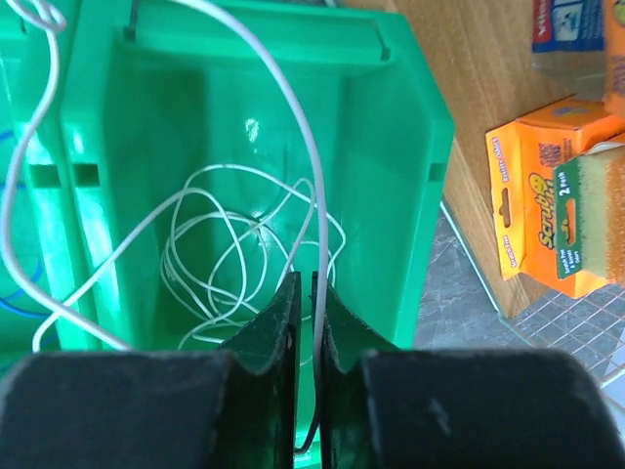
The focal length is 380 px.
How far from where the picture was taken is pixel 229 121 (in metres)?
0.183

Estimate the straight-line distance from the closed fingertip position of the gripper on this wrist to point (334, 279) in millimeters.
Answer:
76

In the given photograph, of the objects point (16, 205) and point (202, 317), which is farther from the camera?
point (202, 317)

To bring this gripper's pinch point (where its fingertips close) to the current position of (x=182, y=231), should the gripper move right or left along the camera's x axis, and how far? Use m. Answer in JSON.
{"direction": "left", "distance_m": 0.061}

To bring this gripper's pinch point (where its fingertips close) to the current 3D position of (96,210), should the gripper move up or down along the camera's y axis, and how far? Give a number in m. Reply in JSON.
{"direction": "up", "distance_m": 0.025}

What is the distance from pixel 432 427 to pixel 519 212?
9.35 inches

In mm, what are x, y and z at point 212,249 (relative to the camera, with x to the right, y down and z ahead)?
(-52, 8, 204)

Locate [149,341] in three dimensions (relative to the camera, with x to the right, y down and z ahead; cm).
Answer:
(-6.7, 4.4, 15.7)

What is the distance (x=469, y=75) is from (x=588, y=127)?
60mm

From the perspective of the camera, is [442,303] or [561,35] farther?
[442,303]

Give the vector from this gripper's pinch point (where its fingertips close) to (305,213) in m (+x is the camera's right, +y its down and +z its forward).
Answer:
(-0.001, -0.030, 0.060)

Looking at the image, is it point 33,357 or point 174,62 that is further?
point 174,62

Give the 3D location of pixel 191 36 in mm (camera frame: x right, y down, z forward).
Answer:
(-41, -68, 130)

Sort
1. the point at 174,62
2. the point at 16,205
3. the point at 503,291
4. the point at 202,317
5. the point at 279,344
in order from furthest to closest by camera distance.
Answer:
the point at 503,291
the point at 202,317
the point at 16,205
the point at 174,62
the point at 279,344

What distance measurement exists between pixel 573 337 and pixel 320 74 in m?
0.307

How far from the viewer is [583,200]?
0.184m

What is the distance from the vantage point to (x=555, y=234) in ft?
0.641

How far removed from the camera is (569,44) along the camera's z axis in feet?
0.569

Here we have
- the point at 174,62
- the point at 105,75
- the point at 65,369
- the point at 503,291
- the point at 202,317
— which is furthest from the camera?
the point at 503,291

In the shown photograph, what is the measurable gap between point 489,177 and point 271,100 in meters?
0.132

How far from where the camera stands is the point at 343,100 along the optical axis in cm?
19.1

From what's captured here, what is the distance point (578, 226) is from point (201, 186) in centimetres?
19.2

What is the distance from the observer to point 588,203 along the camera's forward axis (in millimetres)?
183

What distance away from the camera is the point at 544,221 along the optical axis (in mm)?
218

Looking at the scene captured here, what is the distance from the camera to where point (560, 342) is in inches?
12.55

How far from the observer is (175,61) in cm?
14.4

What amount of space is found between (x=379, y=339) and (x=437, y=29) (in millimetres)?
162
